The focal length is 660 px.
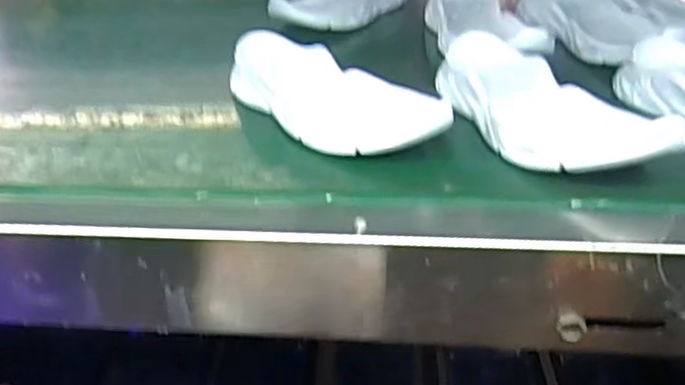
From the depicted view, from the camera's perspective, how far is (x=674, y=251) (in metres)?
0.384

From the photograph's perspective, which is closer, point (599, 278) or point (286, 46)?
point (599, 278)

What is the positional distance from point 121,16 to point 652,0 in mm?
617

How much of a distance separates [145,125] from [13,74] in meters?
0.233

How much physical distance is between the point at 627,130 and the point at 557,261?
11.0cm

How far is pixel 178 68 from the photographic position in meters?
0.713

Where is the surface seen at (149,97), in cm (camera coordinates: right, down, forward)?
(-20.0, -9.8, 67.0)

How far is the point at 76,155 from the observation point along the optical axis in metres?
0.493

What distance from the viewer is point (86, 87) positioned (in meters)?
0.675

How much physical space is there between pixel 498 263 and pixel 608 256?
5.9 centimetres

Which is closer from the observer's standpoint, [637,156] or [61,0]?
[637,156]

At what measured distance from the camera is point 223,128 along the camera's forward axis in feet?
1.794

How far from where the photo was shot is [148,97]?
671mm

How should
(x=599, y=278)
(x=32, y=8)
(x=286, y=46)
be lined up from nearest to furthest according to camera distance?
(x=599, y=278), (x=286, y=46), (x=32, y=8)

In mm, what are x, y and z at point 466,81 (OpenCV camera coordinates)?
(97, -88, 535)

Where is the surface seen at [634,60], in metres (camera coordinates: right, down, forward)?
(0.242, -0.110, 0.573)

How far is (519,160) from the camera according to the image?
0.468 m

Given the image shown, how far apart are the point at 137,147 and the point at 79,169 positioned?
0.049 m

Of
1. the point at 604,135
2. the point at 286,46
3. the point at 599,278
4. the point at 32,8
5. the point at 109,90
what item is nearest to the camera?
the point at 599,278

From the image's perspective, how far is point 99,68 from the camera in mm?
709

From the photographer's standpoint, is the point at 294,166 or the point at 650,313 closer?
the point at 650,313

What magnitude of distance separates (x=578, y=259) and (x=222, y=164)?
0.243 meters

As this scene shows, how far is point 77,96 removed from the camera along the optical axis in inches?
25.80
